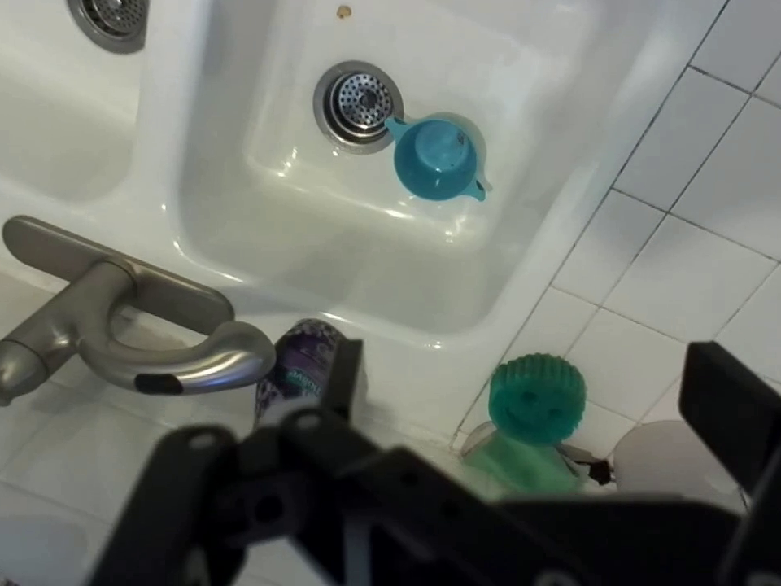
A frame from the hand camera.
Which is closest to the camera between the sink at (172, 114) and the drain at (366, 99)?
When the sink at (172, 114) and the drain at (366, 99) are compared by distance to the camera, the closer is the sink.
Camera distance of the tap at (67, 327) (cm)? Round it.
The tap at (67, 327) has a depth from the camera of 55 cm.
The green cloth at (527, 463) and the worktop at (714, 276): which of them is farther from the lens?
Of the pair the green cloth at (527, 463) and the worktop at (714, 276), the one farther out is the green cloth.
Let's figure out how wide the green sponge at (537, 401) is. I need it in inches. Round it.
The physical width of the green sponge at (537, 401) comes out to 4 in.
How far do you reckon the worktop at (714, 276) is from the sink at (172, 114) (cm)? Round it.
Taking depth into account, the worktop at (714, 276) and the sink at (172, 114) are 54 cm apart.
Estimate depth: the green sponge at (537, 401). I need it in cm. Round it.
The z-distance from the camera to the green sponge at (537, 401) is 60 cm.
